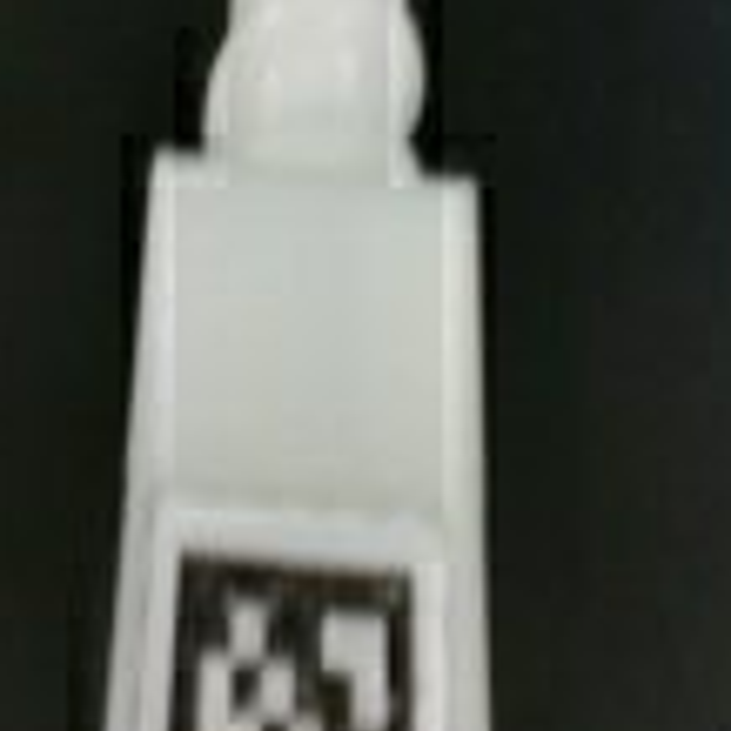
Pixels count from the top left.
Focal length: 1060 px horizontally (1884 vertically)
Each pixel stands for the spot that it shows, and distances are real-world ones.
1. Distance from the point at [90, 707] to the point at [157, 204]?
35 mm
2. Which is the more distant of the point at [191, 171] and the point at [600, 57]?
the point at [600, 57]
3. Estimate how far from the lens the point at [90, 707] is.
115 mm
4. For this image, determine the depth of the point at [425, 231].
99 mm
